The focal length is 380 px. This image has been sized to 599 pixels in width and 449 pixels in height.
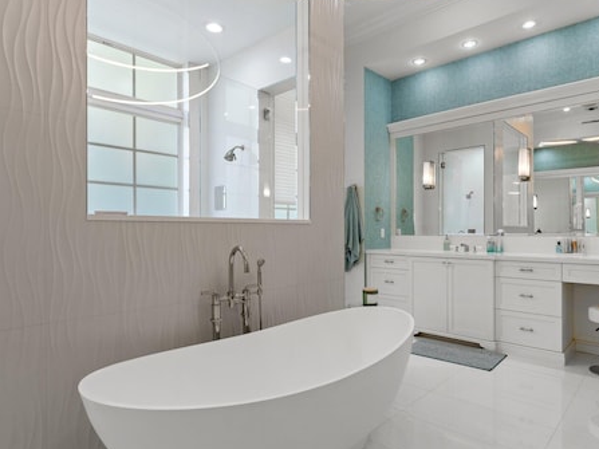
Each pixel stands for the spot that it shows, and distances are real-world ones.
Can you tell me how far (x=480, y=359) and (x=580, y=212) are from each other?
5.21ft

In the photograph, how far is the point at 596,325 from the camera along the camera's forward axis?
120 inches

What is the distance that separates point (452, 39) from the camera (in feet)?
11.7

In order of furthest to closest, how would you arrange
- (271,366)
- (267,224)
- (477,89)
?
(477,89), (267,224), (271,366)

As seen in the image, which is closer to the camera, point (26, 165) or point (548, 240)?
point (26, 165)

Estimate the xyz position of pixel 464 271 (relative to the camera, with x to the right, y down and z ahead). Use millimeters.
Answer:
(1520, 431, 3350)

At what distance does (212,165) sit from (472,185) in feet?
8.89

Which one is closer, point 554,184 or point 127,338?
point 127,338

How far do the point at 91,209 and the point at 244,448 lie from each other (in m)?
1.27

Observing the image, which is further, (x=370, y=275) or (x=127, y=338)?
(x=370, y=275)

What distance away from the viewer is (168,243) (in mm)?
2016

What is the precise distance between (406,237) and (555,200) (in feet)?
5.27

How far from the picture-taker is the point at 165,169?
2418 millimetres

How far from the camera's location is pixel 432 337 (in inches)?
145

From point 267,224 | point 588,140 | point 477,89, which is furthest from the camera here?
point 477,89

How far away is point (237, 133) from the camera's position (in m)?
2.92

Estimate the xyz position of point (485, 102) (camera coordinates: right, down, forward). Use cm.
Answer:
(190, -124, 369)

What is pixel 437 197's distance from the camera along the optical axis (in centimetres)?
418

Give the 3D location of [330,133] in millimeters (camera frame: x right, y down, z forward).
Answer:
(240, -672, 2810)

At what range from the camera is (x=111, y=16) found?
2208mm

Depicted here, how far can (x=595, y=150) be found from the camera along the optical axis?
307 centimetres

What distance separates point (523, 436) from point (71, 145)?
2.58 metres

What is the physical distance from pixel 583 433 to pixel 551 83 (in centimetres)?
294
